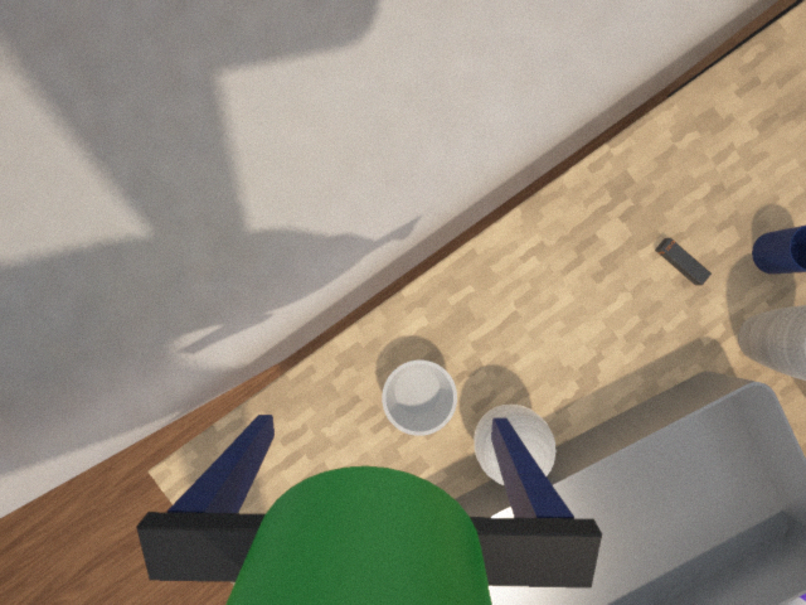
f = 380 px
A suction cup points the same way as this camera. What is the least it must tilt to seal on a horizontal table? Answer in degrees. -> 2
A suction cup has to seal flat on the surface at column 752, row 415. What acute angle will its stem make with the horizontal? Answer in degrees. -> 0
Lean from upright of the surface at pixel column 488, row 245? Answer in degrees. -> 90
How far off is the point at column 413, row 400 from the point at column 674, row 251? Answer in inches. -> 12.1
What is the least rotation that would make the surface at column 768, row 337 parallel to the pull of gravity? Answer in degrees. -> 8
